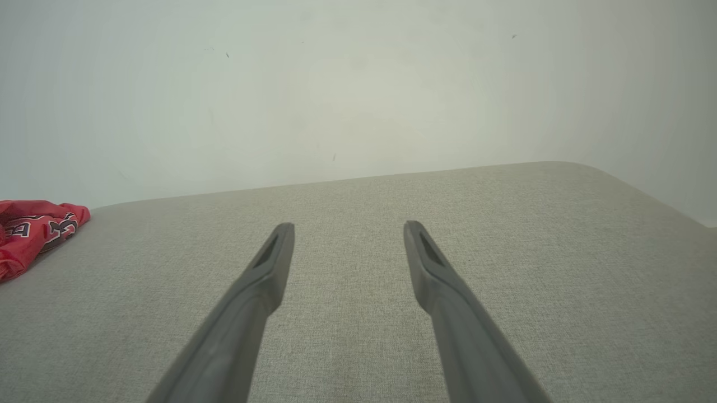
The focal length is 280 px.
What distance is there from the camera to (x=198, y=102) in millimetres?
609

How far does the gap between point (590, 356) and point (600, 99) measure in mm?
602

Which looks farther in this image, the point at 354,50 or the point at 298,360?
the point at 354,50

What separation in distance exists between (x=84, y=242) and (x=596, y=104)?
958 mm

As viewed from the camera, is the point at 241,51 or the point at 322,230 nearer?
the point at 322,230

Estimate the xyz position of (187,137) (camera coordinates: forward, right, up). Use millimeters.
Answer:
(651, -417, 207)

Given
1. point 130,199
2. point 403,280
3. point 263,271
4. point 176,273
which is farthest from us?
point 130,199

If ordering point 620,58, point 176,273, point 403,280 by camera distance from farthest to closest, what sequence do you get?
1. point 620,58
2. point 176,273
3. point 403,280

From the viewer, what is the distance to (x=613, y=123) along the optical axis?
0.558 m

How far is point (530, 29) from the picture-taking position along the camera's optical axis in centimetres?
49.5

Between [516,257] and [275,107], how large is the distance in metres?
0.561

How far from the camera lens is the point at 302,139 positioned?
63.1 cm

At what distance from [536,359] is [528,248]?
0.383ft

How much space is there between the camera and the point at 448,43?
51.8 centimetres

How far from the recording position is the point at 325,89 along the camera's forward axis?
1.889ft

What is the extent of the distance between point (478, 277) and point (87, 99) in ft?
3.017

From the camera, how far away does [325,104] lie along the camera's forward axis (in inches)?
23.23

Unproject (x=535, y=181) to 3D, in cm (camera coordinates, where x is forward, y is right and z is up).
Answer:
(39.3, 25.6, 6.0)

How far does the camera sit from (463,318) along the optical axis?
0.070m

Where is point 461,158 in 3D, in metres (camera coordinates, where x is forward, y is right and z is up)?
(0.621, 0.233, 0.148)

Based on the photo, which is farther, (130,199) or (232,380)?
(130,199)

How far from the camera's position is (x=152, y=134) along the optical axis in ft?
2.145

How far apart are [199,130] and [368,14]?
454 mm
